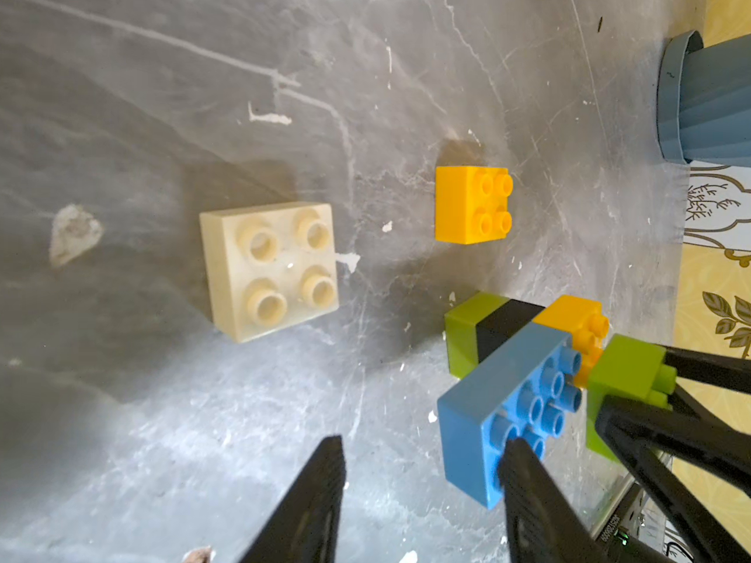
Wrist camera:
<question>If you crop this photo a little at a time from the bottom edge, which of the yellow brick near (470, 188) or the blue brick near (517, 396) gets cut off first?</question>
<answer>the blue brick</answer>
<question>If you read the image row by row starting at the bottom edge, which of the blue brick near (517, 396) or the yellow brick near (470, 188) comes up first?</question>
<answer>the blue brick</answer>
